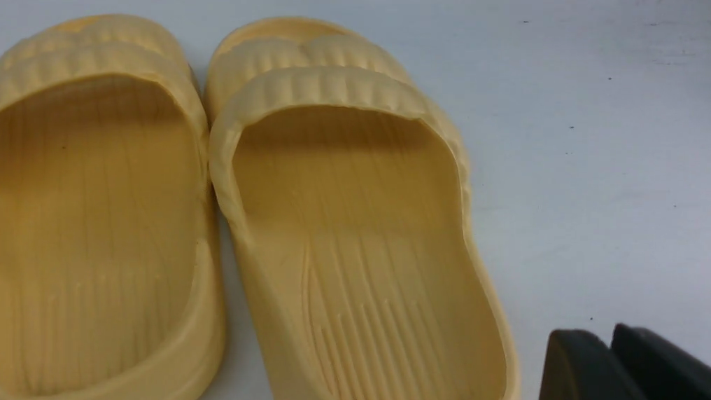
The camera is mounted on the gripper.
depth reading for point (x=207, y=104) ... 29 centimeters.
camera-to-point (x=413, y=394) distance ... 21 centimeters.
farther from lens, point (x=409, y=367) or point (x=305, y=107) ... Point (x=305, y=107).
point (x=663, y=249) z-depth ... 27 centimeters.
